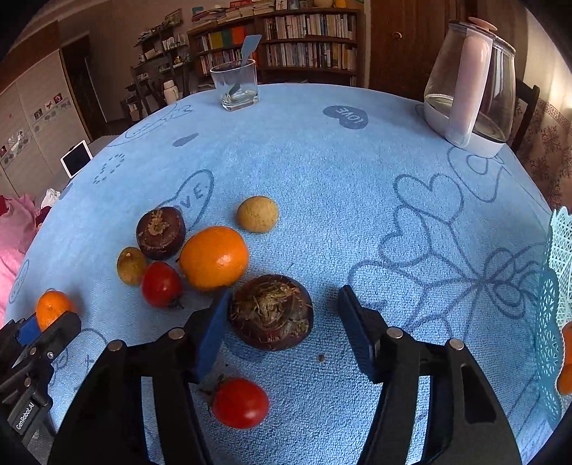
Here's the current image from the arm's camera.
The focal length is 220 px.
distance the surface at column 102, row 308 and the surface at column 265, row 260 Answer: 0.137 meters.
distance the surface at column 383, row 166 and the surface at column 296, row 81 Answer: 1.849 meters.
distance the surface at column 316, row 408 and the surface at column 260, row 279 Answer: 0.075 meters.
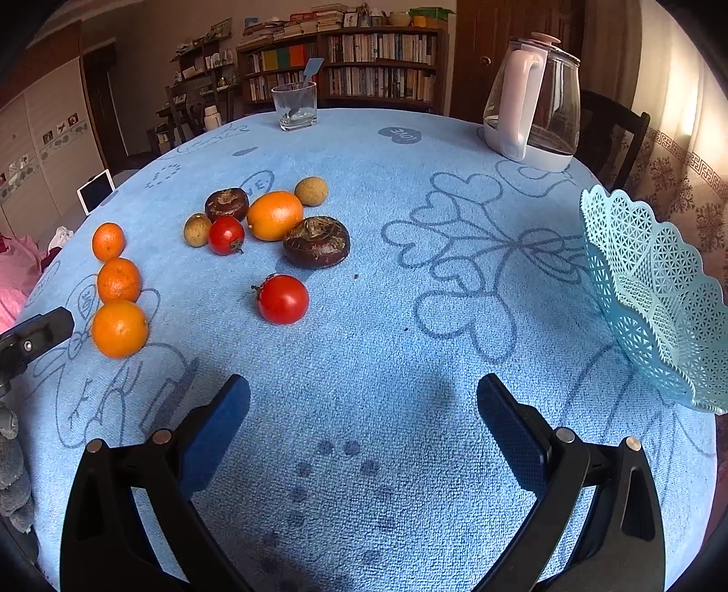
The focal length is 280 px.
distance the surface at column 356, row 206 and the surface at column 244, row 136 Answer: 0.311 meters.
distance the surface at column 555, row 278 and the surface at column 266, row 173 Answer: 0.290 meters.
distance the surface at column 402, row 120 and the surface at column 528, row 172 Answer: 0.223 meters.
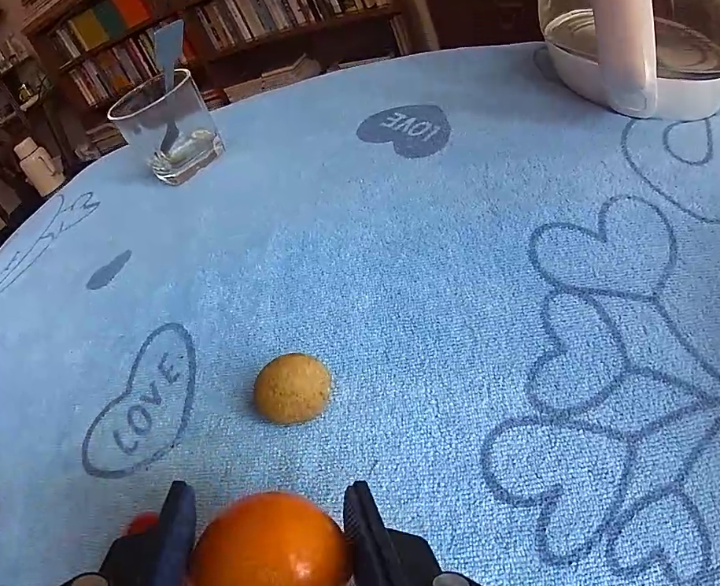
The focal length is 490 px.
distance the surface at column 398, row 428 and the surface at column 143, row 361 Answer: 0.132 meters.
distance the surface at column 371, row 526 and the surface at column 600, row 71 Answer: 0.290 meters.
distance the surface at column 389, row 242 and the surface at column 309, row 161 Answer: 0.114 meters.
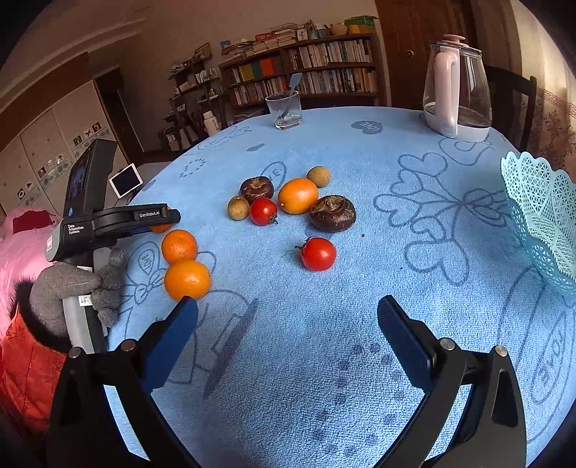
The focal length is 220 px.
distance the surface at column 363, row 95 and the surface at column 252, row 402 Answer: 1.944 meters.
distance the surface at column 282, row 304 and the surface at column 431, row 271 Answer: 0.121 meters.
distance the surface at column 426, row 275 and the surface at column 391, row 383 Answer: 0.087 meters.
